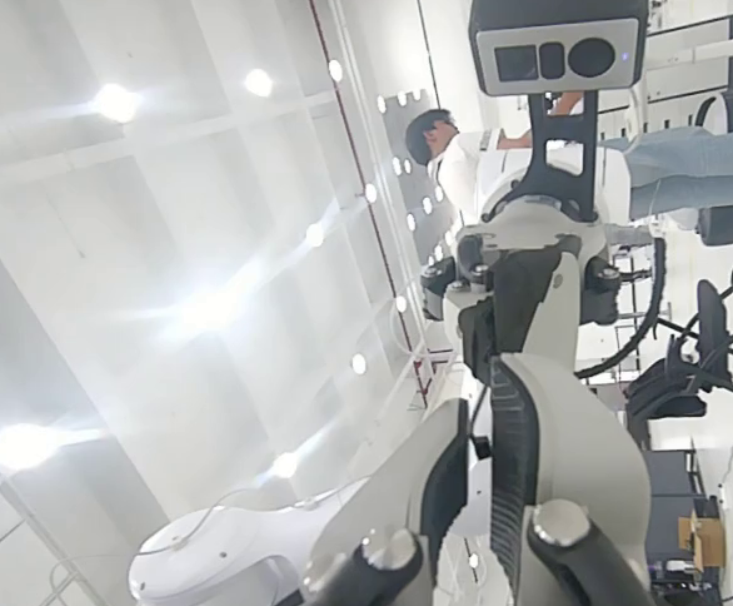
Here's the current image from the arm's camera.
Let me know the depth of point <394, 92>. 24.2 ft.
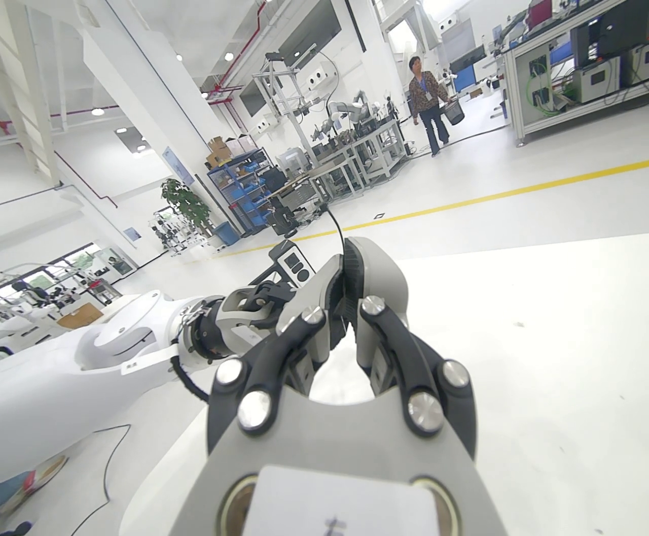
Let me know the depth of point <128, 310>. 0.8 ft.
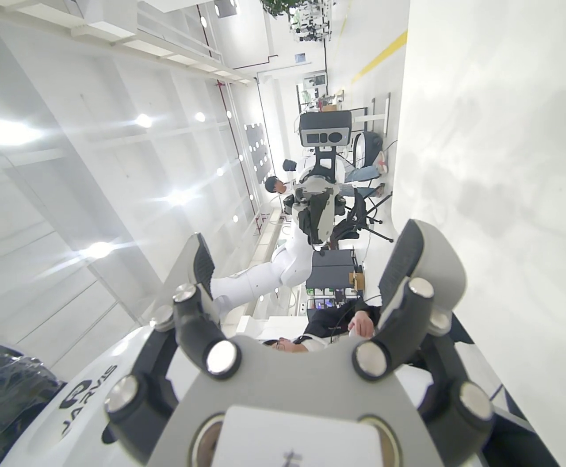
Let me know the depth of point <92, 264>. 11.7 ft.
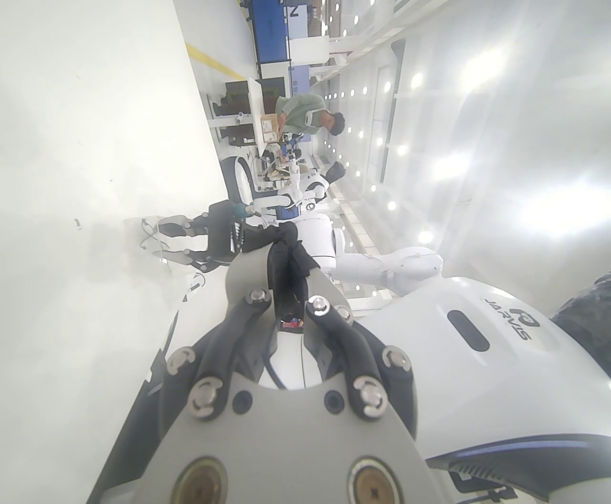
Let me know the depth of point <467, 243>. 12.3 ft.
